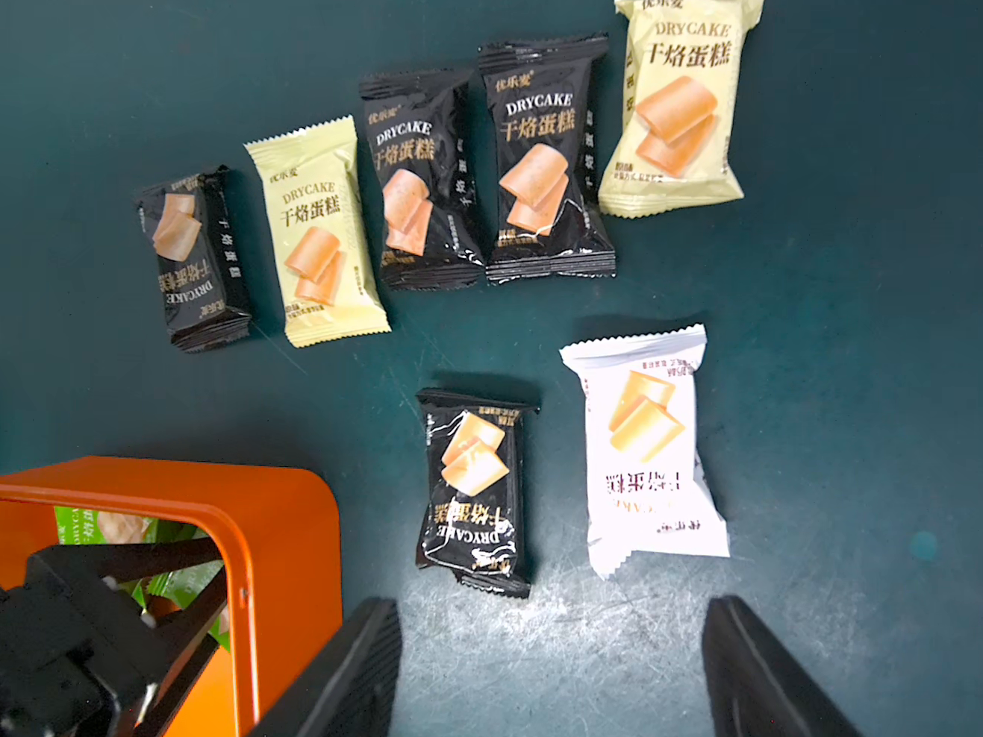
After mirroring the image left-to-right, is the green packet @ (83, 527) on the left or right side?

right

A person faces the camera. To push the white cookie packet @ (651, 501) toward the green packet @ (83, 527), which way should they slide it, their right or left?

right

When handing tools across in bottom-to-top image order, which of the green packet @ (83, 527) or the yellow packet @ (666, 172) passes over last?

the yellow packet

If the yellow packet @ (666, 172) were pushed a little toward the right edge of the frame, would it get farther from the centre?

yes

